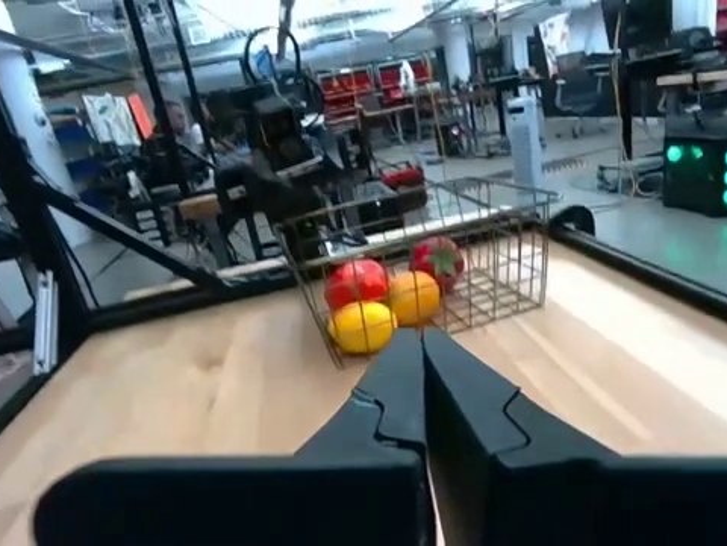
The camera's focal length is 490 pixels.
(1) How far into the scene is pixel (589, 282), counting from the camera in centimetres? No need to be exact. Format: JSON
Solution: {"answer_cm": 57}
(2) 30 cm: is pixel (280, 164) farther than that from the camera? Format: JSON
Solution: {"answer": true}
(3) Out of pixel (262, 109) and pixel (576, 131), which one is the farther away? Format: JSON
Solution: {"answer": "pixel (576, 131)"}
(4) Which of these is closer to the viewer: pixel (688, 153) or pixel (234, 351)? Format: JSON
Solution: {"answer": "pixel (234, 351)"}
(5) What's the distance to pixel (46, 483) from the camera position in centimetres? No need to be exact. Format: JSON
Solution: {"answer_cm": 41}
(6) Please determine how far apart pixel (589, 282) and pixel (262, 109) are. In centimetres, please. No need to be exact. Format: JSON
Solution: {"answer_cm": 43}
